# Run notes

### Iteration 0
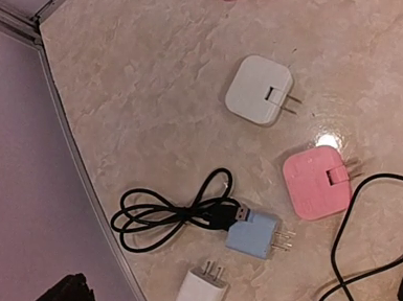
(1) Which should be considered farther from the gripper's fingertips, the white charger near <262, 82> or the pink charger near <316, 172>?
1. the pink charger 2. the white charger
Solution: 2

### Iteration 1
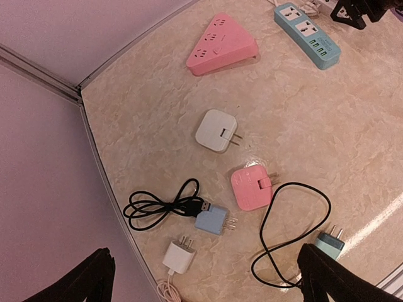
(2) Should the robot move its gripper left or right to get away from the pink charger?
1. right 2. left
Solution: 2
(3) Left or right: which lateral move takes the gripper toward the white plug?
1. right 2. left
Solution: 1
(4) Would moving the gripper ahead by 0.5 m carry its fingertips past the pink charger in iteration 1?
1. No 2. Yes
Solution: 2
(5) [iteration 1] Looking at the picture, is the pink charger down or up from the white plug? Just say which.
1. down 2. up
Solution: 1
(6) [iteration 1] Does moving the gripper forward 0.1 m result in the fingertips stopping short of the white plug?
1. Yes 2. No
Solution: 1
